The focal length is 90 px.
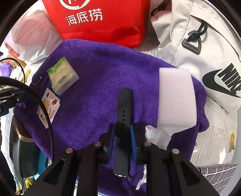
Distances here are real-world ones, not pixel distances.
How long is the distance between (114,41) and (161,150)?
0.654ft

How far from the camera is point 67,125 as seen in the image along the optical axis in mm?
132

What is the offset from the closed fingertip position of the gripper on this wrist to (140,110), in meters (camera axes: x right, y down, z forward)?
(0.025, -0.025, 0.008)

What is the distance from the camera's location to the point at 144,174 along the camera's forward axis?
0.090 meters

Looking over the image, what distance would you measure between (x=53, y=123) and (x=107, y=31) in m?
0.203

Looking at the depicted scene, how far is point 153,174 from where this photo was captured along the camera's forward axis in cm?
4.6

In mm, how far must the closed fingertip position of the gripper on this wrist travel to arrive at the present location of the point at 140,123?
27

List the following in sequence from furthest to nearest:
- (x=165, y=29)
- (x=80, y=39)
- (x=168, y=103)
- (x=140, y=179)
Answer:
1. (x=80, y=39)
2. (x=165, y=29)
3. (x=140, y=179)
4. (x=168, y=103)

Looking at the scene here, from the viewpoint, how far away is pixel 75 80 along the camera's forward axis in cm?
15.2

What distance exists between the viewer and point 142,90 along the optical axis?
0.146 metres

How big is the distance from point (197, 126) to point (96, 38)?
0.808 ft

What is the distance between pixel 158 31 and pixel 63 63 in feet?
0.644

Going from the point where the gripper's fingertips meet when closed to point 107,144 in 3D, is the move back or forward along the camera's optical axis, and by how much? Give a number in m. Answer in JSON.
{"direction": "back", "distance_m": 0.050}

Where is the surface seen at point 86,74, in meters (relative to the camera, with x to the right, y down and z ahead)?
(-0.068, -0.054, 0.162)

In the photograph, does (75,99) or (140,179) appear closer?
(140,179)

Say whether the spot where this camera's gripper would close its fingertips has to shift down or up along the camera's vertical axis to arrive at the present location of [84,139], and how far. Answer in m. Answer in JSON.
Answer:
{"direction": "down", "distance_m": 0.021}

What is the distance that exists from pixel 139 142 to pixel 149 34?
9.91 inches

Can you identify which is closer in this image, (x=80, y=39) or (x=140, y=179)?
(x=140, y=179)

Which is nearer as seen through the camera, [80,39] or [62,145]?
[62,145]

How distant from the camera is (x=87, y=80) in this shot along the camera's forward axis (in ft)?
0.519

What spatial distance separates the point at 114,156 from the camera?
4.47 inches

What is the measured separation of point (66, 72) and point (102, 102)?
0.084m

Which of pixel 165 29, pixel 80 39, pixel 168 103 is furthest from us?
pixel 80 39

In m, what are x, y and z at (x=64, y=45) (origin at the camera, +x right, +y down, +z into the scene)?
(-0.146, -0.143, 0.166)

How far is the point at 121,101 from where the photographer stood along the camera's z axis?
0.138 m

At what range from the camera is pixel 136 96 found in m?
0.144

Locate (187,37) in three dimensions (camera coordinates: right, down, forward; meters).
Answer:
(0.102, -0.102, 0.090)
